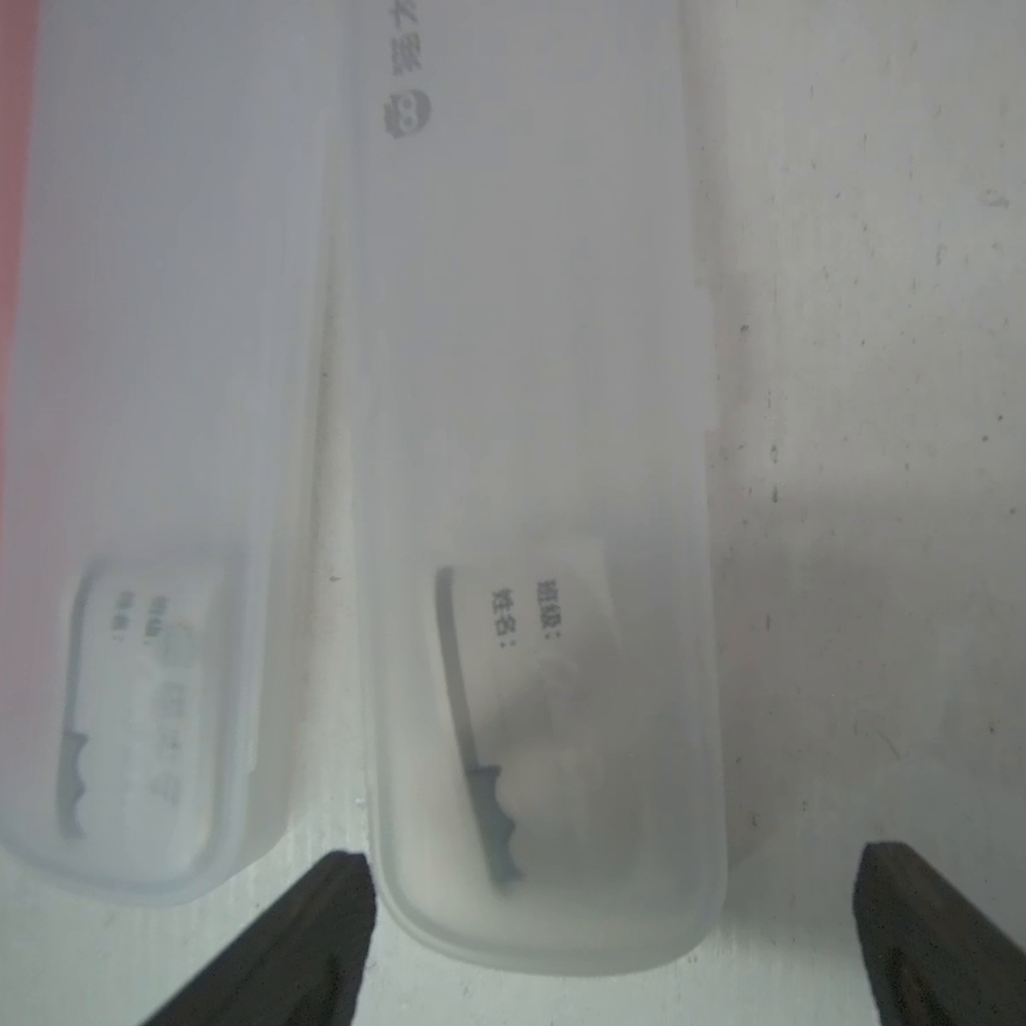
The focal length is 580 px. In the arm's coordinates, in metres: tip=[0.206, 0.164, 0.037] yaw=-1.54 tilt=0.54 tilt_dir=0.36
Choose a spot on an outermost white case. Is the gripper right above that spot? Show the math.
Outermost white case: at (540, 447)
Spot straight below the gripper: (610, 799)
Gap right in the picture ≈ -0.014 m
Gap up in the picture ≈ 0.068 m
Picture right, in the arm's axes = (cos(yaw), sin(yaw)) = (cos(-1.54), sin(-1.54)) = (0.031, -1.000)
Picture up, in the arm's axes = (-sin(yaw), cos(yaw)) = (1.000, 0.031)
Move = gap right * picture right + gap up * picture up = -0.014 * (0.031, -1.000) + 0.068 * (1.000, 0.031) = (0.068, 0.016) m
Target = tip + move = (0.206, 0.164) + (0.068, 0.016) = (0.274, 0.180) m
Length of the move = sqrt(0.068^2 + 0.016^2) = 0.070 m
Lined up (within 0.02 m)? 0.070 >= 0.02, so no
